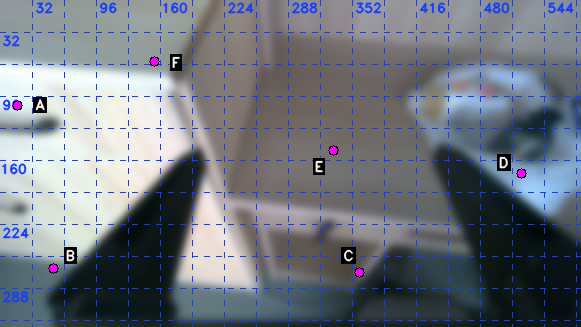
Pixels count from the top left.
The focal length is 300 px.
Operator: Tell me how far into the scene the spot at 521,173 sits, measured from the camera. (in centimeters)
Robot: 44.0 cm
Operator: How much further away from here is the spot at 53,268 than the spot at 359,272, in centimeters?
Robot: 22.8 cm
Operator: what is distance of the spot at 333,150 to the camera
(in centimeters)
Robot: 55.1 cm
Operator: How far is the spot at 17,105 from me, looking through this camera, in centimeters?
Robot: 33.4 cm
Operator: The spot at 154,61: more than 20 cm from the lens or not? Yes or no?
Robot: yes
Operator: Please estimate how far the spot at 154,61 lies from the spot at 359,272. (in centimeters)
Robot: 82.0 cm
